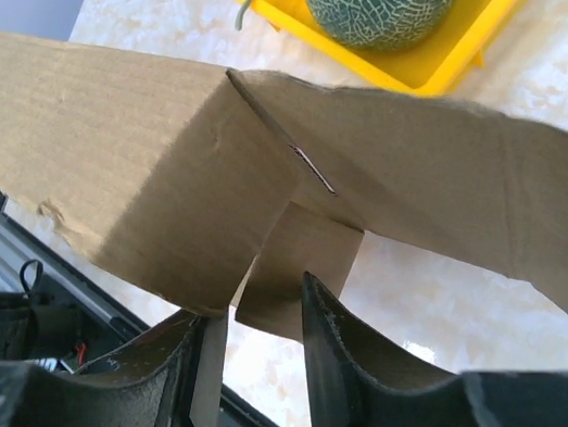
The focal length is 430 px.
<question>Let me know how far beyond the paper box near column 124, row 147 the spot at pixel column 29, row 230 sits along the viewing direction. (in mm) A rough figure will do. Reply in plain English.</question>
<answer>The spot at pixel column 29, row 230 is farther by 516 millimeters.</answer>
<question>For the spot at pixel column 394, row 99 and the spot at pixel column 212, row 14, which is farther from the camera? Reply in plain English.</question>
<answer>Farther: the spot at pixel column 212, row 14</answer>
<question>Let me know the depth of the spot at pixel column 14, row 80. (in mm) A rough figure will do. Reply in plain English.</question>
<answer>I'd say 133 millimeters.</answer>
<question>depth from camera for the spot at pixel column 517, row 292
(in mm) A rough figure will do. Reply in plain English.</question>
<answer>Somewhere near 307 millimeters.</answer>
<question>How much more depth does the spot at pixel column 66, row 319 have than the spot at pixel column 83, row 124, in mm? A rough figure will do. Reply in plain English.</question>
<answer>Approximately 385 millimeters.</answer>
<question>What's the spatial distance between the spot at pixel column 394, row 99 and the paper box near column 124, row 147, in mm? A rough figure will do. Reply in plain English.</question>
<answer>Somewhere around 57 millimeters.</answer>
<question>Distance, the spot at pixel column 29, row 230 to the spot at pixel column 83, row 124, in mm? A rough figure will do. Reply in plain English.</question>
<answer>Close to 602 millimeters.</answer>
